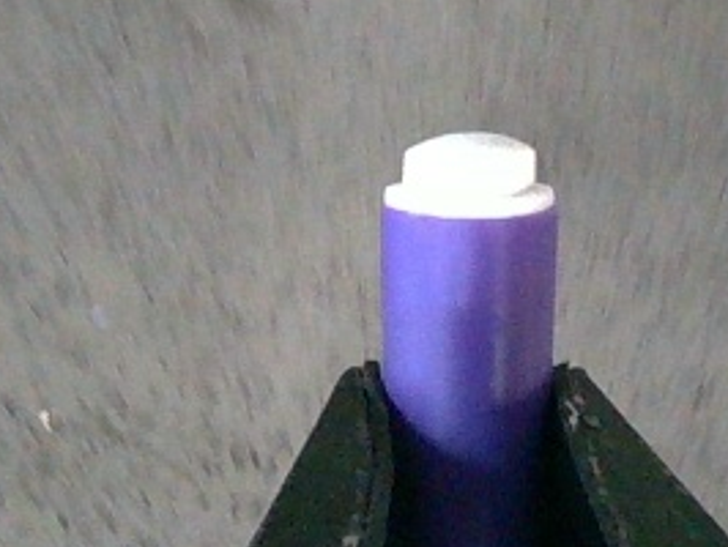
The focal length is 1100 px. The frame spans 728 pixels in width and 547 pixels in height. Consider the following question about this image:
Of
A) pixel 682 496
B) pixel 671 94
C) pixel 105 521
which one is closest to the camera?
pixel 682 496

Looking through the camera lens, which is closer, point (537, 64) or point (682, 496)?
point (682, 496)

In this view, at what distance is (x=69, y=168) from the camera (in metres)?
0.238

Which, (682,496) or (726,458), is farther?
(726,458)

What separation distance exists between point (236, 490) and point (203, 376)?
24 mm

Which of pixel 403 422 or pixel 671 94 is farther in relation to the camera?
pixel 671 94

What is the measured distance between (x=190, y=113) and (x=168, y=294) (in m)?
0.042

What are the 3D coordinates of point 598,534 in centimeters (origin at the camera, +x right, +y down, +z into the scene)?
(1.6, 1.8, 7.8)

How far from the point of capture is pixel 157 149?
0.795 feet

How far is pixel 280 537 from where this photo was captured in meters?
0.077

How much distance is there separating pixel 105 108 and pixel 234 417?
0.075 meters

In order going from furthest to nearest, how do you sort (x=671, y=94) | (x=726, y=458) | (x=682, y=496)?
(x=671, y=94)
(x=726, y=458)
(x=682, y=496)

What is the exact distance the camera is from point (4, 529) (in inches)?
8.60

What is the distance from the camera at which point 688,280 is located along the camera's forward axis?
0.252 meters

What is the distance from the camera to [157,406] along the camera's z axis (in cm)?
22.8

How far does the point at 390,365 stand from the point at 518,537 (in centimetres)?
1.7

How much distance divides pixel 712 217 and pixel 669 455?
0.188 ft

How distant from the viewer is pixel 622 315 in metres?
0.247

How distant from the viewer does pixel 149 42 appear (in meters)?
0.248

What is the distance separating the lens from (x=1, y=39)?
244 millimetres

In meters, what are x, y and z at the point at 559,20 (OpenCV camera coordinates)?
(0.048, -0.062, 0.264)

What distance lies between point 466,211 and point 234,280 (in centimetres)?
15.4

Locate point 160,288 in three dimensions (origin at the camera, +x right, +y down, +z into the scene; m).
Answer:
(-0.044, 0.003, 0.234)
